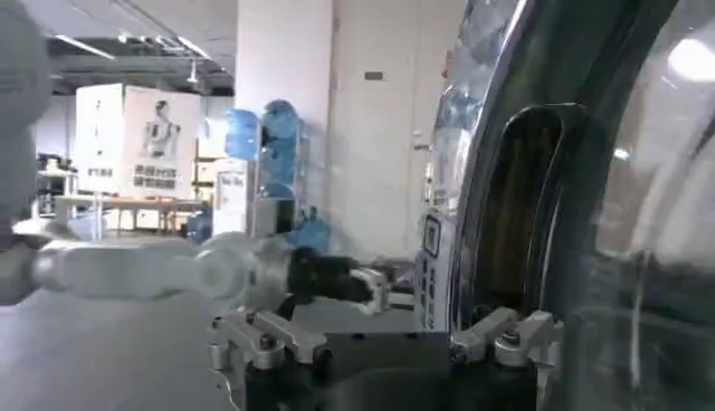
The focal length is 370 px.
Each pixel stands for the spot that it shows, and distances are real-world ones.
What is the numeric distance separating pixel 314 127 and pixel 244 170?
0.812m

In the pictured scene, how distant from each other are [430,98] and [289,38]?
154.0cm

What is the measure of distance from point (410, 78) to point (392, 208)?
121.2 centimetres

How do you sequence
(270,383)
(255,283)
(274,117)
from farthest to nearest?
(274,117) → (255,283) → (270,383)

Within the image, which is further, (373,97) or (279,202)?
(373,97)

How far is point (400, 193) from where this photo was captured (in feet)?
11.147

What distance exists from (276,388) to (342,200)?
3400 mm

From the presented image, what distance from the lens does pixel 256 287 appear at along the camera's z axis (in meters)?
0.432

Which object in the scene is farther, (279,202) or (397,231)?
(397,231)

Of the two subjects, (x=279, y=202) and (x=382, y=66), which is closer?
(x=279, y=202)

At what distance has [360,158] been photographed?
3.499m

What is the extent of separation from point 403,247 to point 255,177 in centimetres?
149.1

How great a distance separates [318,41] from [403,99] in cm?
104.0

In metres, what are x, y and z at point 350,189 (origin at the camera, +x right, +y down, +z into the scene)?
(-0.109, -0.225, 3.510)

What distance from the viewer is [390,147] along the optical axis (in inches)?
135.08

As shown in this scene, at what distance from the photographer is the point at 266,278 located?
0.430 meters

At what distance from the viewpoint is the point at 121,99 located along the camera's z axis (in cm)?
298.4

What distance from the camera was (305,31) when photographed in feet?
11.925

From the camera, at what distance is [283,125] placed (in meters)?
3.372

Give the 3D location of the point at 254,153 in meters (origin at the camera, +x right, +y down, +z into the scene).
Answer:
(-0.982, -0.543, 3.373)

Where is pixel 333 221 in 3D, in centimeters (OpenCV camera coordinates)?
(-26.9, 8.2, 353.8)

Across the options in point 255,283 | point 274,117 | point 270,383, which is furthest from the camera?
point 274,117

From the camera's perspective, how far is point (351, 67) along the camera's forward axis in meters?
3.553
